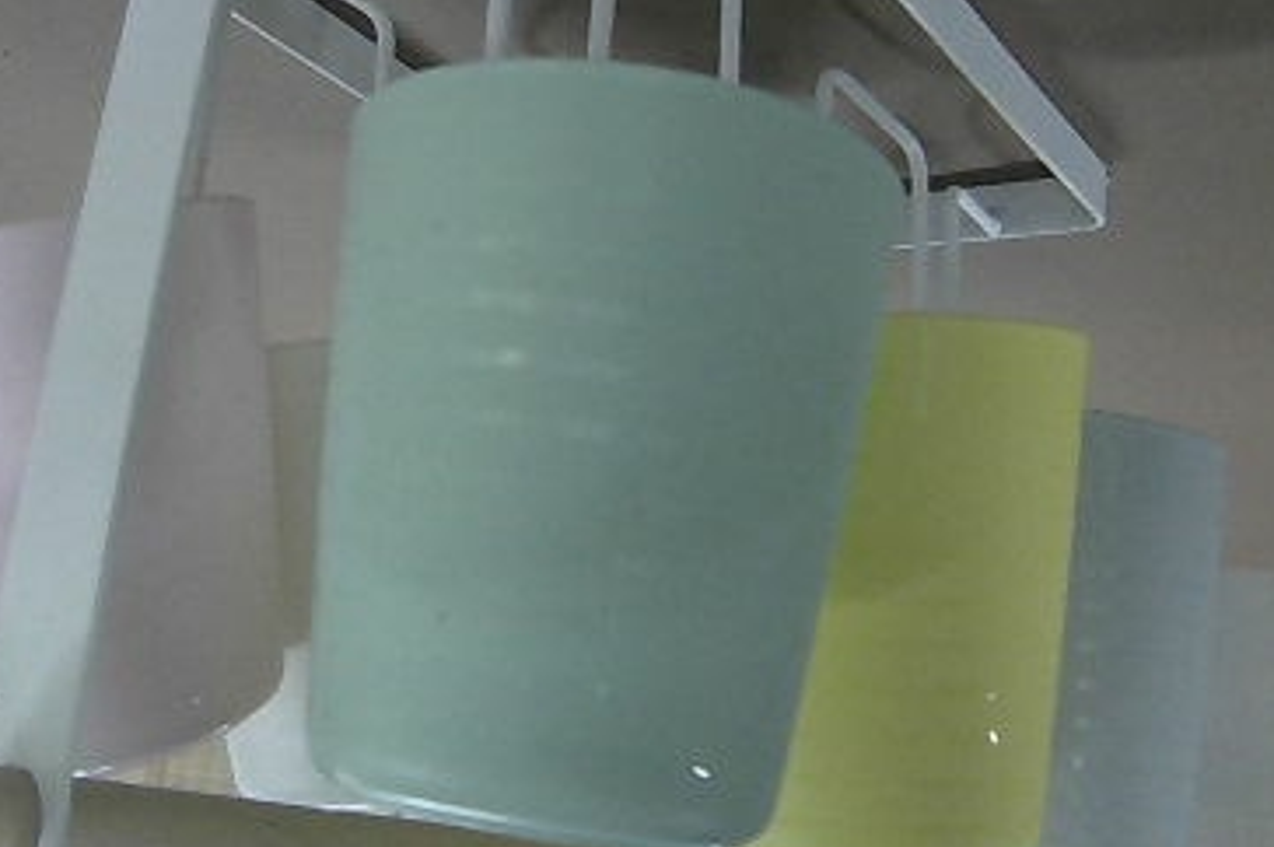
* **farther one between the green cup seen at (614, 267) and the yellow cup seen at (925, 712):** the yellow cup
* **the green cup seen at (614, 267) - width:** 6.2cm
